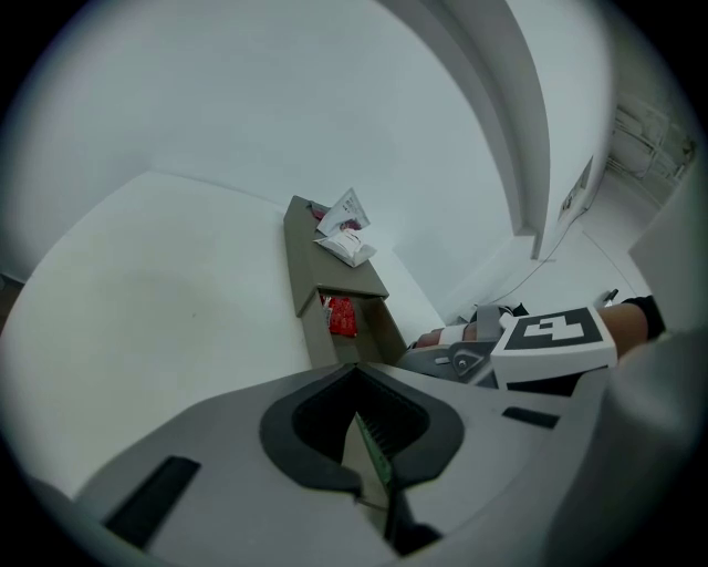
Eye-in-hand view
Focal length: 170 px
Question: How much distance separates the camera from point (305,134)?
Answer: Close to 29.2 cm.

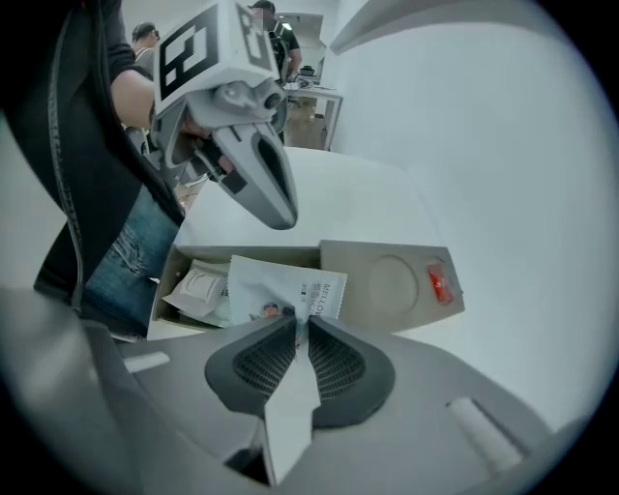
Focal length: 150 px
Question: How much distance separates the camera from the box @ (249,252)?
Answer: Close to 19.4 cm.

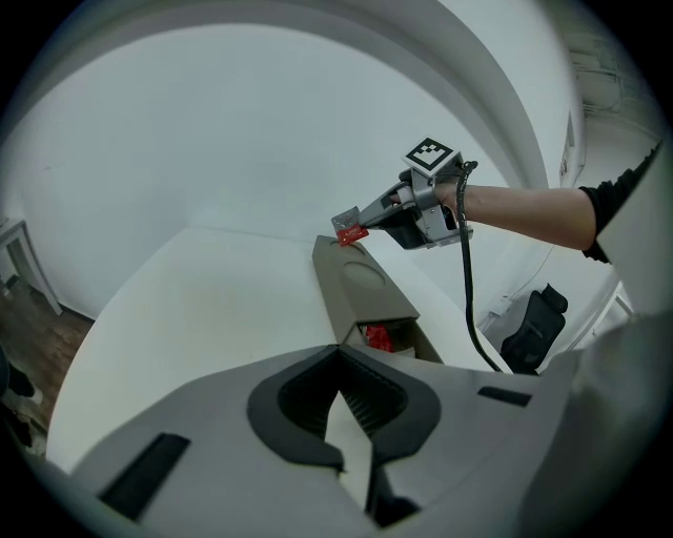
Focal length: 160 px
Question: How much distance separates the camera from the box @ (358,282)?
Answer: Close to 25.2 cm.

